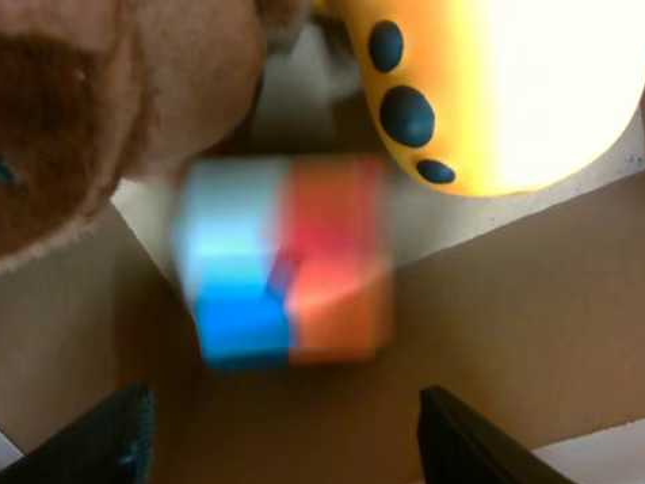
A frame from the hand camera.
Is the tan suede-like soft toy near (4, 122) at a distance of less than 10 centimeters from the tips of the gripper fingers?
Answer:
Yes.
